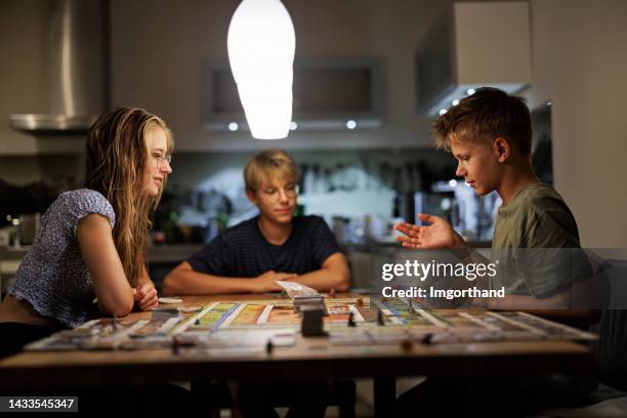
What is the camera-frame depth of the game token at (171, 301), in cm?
176.6
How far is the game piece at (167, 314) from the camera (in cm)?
137.9
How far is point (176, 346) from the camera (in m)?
1.022
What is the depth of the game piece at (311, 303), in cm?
144.7
